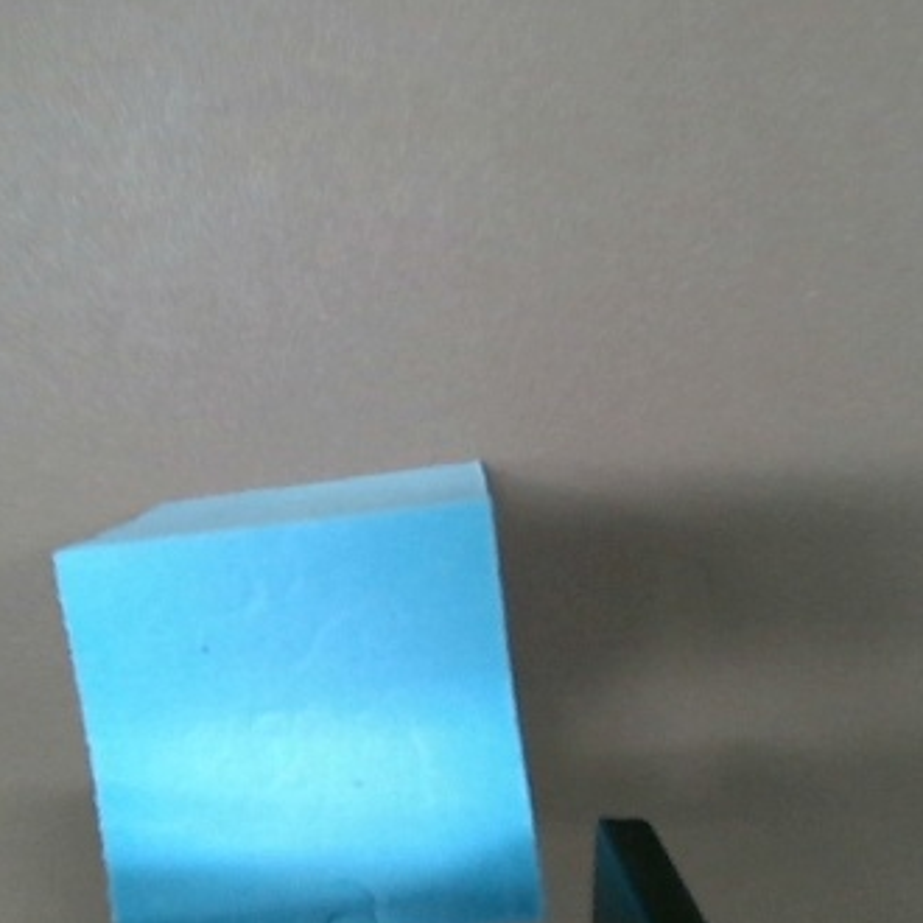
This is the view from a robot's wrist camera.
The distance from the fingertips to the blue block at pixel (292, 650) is 0.044 meters.
